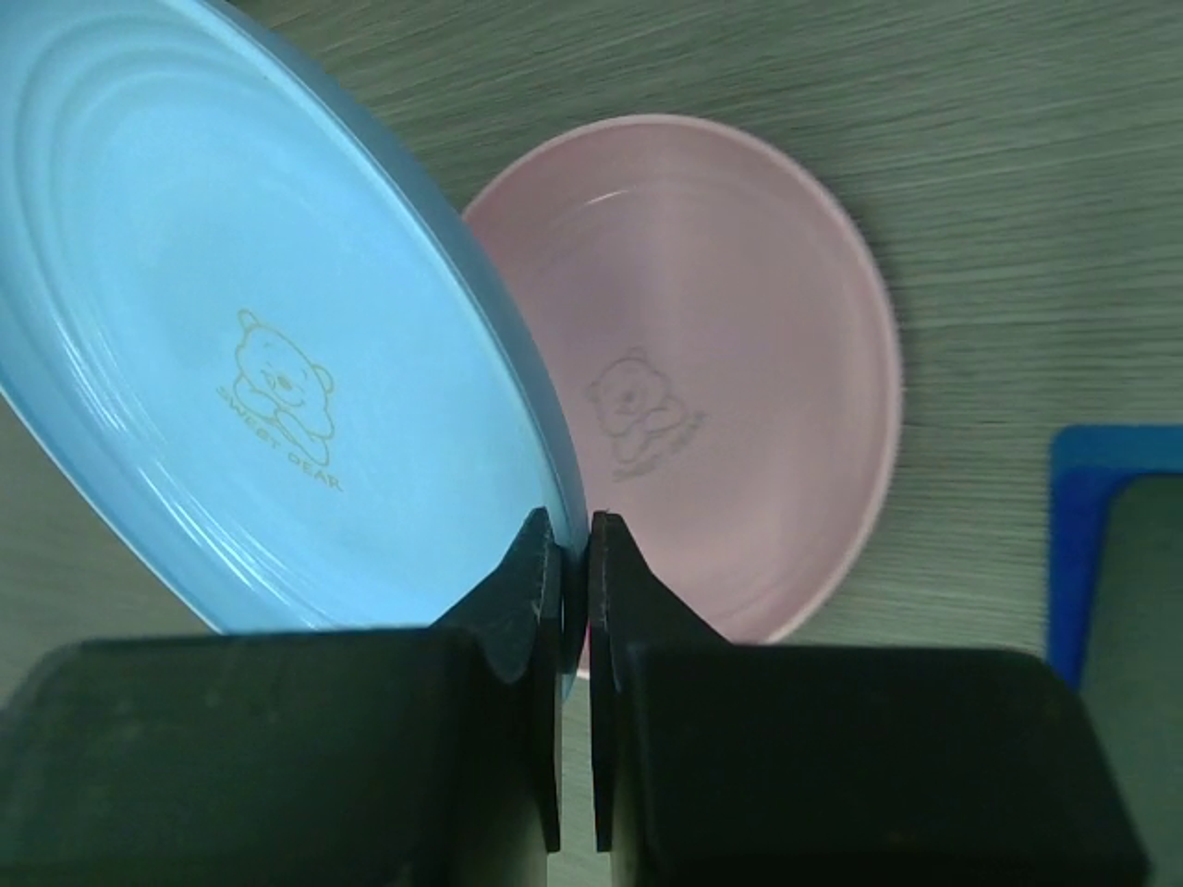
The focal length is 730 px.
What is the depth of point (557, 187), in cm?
28.1
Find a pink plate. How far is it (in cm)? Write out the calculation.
Position in the image: (699, 294)
Endpoints: (618, 119), (823, 598)
Span in pixels = √((823 - 618)² + (598 - 119)²) = 521 px
True span ≈ 17.6 cm
Distance = focal length · true span / span in pixels = 730 · 17.6 / 521 = 24.7 cm
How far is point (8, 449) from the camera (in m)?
0.57
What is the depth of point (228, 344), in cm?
18.1
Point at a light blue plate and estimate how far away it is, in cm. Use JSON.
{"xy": [268, 352], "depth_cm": 17.4}
